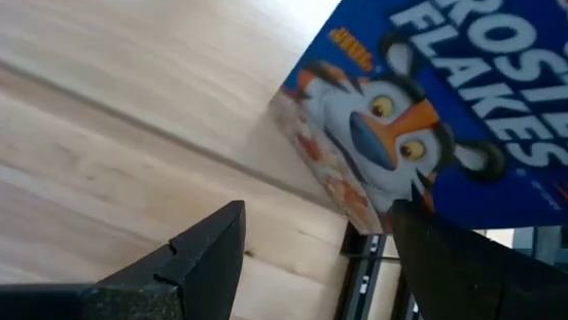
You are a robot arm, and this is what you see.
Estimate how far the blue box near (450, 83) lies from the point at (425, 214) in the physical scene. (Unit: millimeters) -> roughly 37 mm
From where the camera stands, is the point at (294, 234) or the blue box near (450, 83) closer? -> the blue box near (450, 83)
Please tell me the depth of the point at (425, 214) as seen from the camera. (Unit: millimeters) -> roughly 91 mm
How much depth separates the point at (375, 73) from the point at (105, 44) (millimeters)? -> roughly 48 mm
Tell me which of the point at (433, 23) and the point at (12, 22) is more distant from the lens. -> the point at (12, 22)
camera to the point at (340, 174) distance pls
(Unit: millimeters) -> roughly 131 mm
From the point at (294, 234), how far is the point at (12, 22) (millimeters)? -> roughly 234 mm
